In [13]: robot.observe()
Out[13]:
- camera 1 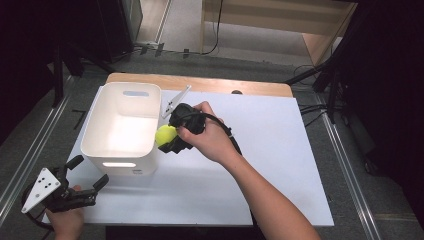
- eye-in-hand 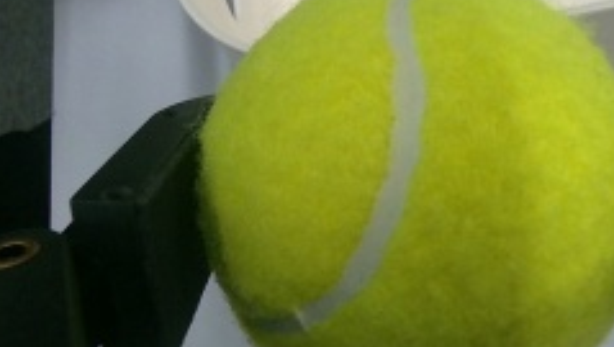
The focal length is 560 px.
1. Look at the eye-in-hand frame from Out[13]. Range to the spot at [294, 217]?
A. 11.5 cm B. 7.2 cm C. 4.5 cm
B. 7.2 cm
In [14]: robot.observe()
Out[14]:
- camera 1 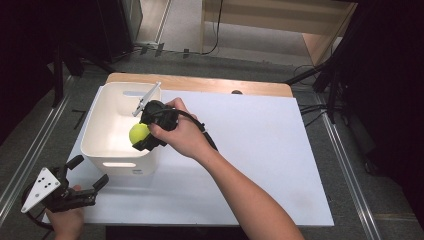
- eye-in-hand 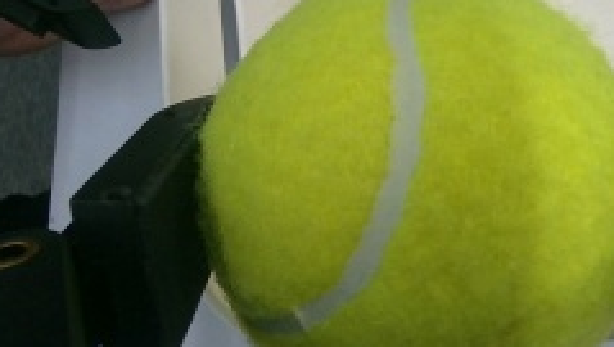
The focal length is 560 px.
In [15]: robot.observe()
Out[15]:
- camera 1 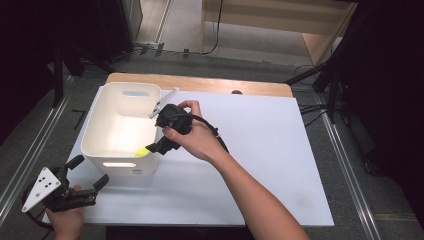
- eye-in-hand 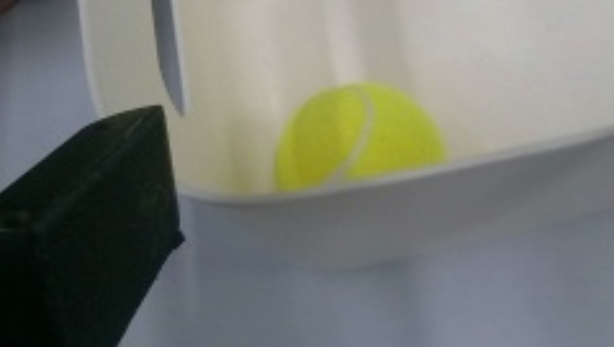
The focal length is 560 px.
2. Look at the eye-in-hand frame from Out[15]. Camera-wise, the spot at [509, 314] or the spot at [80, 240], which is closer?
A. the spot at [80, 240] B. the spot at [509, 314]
A. the spot at [80, 240]
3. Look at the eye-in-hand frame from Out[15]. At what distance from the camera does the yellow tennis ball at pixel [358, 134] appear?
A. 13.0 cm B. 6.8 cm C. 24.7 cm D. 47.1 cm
C. 24.7 cm
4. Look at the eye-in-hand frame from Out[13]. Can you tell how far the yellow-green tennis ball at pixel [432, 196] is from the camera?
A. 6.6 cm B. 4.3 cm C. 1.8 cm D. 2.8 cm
A. 6.6 cm
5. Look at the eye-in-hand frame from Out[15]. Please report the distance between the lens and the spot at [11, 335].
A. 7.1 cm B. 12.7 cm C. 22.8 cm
A. 7.1 cm
